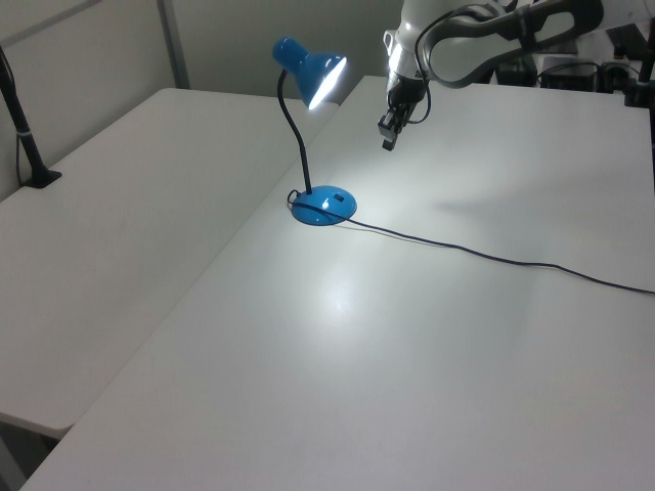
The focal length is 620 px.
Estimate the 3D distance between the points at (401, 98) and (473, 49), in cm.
22.4
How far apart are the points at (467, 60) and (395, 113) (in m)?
0.233
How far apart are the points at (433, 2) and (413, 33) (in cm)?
6.1
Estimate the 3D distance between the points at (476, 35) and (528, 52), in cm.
7.9
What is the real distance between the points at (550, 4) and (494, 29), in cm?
7.9
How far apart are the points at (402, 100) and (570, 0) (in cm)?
35.0
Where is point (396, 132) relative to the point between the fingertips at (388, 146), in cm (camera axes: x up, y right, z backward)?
2.0, 1.1, 4.9
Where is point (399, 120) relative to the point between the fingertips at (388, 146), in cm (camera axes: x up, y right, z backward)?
3.9, 1.5, 7.0
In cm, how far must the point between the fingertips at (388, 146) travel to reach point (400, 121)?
8.3
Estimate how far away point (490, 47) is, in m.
0.910
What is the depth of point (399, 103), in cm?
113.4
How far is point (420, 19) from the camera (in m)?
1.011
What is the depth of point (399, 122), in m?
1.181
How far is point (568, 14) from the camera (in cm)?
85.1
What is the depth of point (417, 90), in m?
1.114
